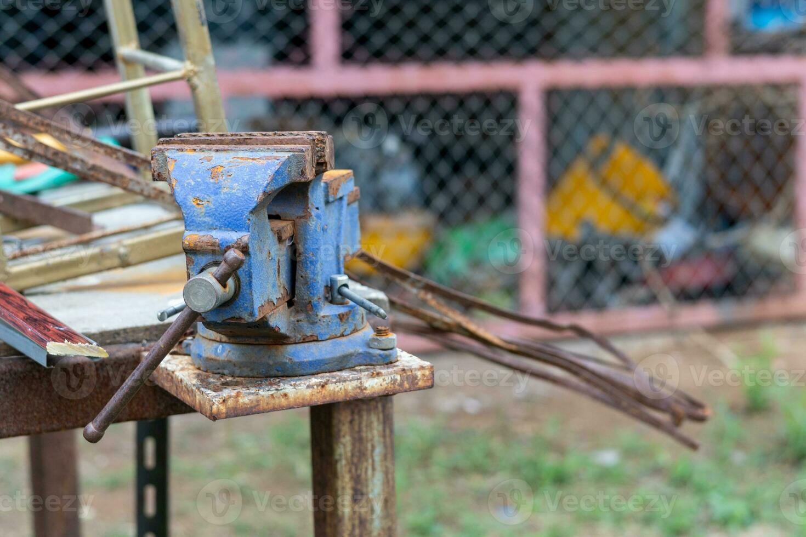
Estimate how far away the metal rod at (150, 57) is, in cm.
266.5
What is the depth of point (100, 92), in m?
2.435
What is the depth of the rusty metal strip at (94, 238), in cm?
244.9
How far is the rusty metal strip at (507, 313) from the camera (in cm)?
242.2
